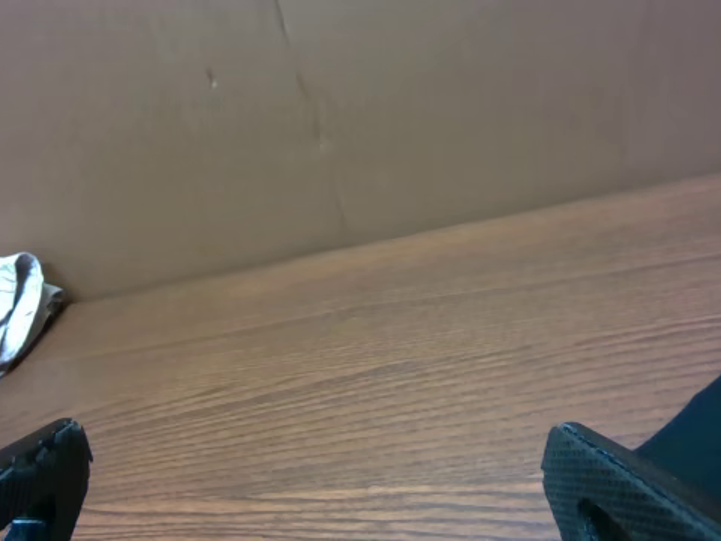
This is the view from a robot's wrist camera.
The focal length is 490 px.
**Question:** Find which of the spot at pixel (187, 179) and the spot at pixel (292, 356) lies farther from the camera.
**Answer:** the spot at pixel (187, 179)

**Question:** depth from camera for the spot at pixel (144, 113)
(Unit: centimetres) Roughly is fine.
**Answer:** 58cm

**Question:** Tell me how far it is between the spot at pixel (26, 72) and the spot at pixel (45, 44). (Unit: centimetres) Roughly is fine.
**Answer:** 5cm

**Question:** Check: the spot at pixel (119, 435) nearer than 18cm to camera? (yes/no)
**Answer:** no

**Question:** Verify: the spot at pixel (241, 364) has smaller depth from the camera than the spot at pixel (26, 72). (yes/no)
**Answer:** yes

